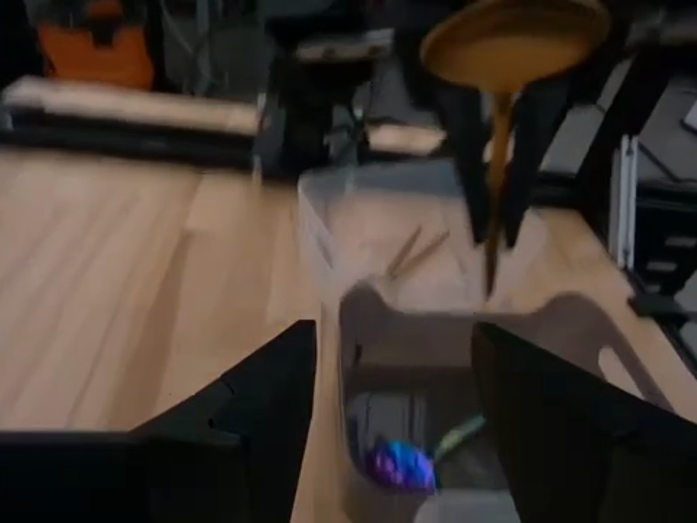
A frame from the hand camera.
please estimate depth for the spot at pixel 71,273 That's 0.403 m.
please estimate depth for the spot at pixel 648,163 That's 2.940 m.
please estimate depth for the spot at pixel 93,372 That's 0.334 m.
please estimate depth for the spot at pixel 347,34 That's 0.193 m.
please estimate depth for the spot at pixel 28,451 That's 0.035 m.
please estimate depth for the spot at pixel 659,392 That's 0.281 m.
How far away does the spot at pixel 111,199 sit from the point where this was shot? The camera is 0.489 m from the spot at pixel 111,199.
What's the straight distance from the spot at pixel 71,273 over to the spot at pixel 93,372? It's about 0.112 m.
